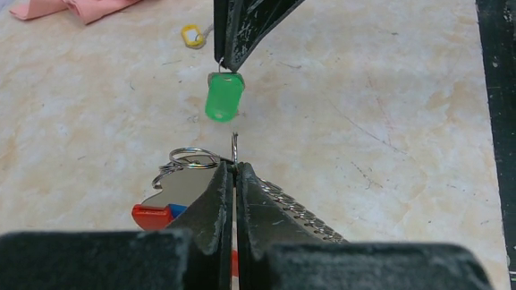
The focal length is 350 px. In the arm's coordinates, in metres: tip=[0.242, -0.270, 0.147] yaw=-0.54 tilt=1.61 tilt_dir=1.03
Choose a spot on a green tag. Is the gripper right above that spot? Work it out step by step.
Green tag: at (224, 96)
Going straight down, the gripper lands at: (275, 279)
Error right in the image ≈ -0.014 m
Error up in the image ≈ 0.076 m
Image right, in the arm's axes = (cos(yaw), sin(yaw)) = (cos(-0.54), sin(-0.54)) = (0.858, -0.514)
Image up, in the arm's axes = (-sin(yaw), cos(yaw)) = (0.514, 0.858)
Move = error right · image right + error up · image up = -0.014 · (0.858, -0.514) + 0.076 · (0.514, 0.858) = (0.027, 0.072) m
New position = tip + move = (0.242, -0.270) + (0.027, 0.072) = (0.269, -0.198) m
Length of the move = √(0.027² + 0.072²) = 0.077 m
Lined up (within 0.02 m)? 0.077 ≥ 0.02, so no
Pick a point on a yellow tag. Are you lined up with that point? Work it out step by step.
Yellow tag: at (192, 35)
Going straight down, the gripper lands at: (275, 279)
Error right in the image ≈ -0.084 m
Error up in the image ≈ 0.301 m
Image right, in the arm's axes = (cos(yaw), sin(yaw)) = (cos(-0.54), sin(-0.54)) = (0.858, -0.514)
Image up, in the arm's axes = (-sin(yaw), cos(yaw)) = (0.514, 0.858)
Move = error right · image right + error up · image up = -0.084 · (0.858, -0.514) + 0.301 · (0.514, 0.858) = (0.083, 0.301) m
New position = tip + move = (0.242, -0.270) + (0.083, 0.301) = (0.325, 0.031) m
Length of the move = √(0.083² + 0.301²) = 0.312 m
Lined up (within 0.02 m)? 0.312 ≥ 0.02, so no
